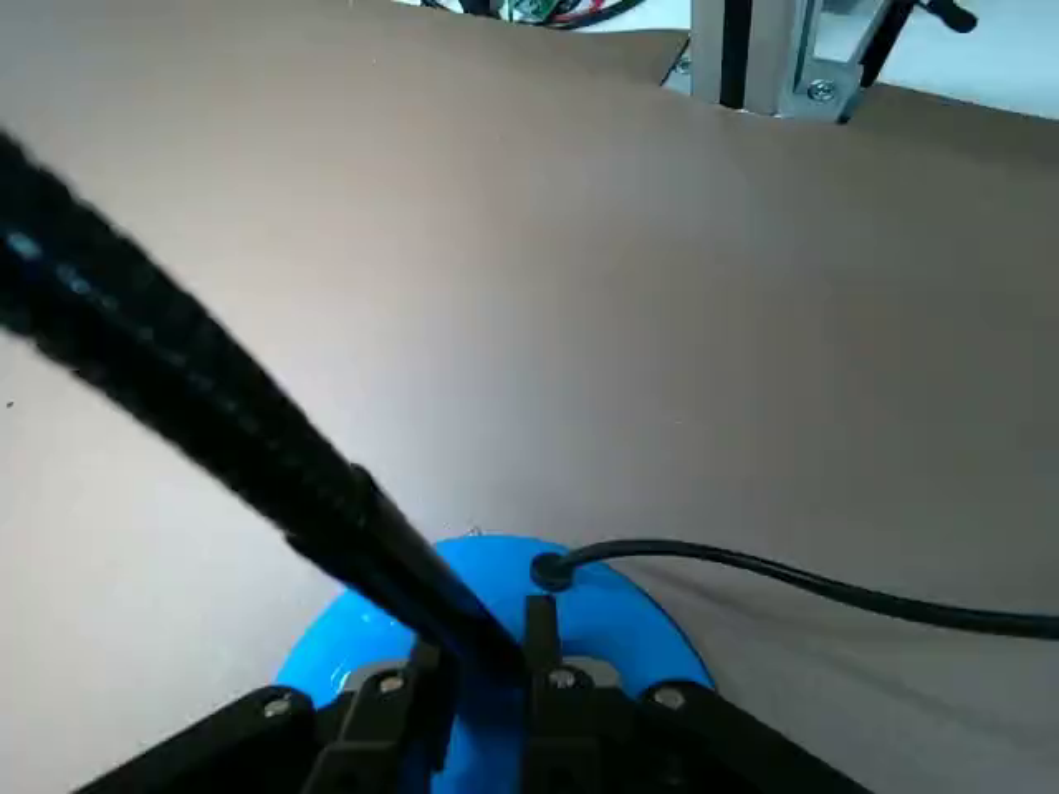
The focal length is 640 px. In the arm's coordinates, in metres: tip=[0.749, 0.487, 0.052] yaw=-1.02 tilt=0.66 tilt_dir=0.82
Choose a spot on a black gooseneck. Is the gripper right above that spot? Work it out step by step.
Black gooseneck: pixel (373, 540)
Going straight down, the gripper lands at: (496, 624)
Gap right in the picture ≈ 0.010 m (measured parallel to the ground, though from here the point appears left of the landing spot)
Gap up in the picture ≈ -0.009 m (measured parallel to the ground, though from here the point appears above the landing spot)
Picture right, in the arm's axes = (cos(yaw), sin(yaw)) = (cos(-1.02), sin(-1.02)) = (0.523, -0.852)
Picture up, in the arm's axes = (-sin(yaw), cos(yaw)) = (0.852, 0.523)
Move = gap right × picture right + gap up × picture up = 0.010 × (0.523, -0.852) + (-0.009) × (0.852, 0.523) = (-0.002, -0.013) m
Goal = tip + move = (0.749, 0.487) + (-0.002, -0.013) = (0.747, 0.474) m
Length of the move = √((-0.002)² + (-0.013)²) = 0.013 m
Lined up (within 0.02 m)? 0.013 < 0.02, so yes
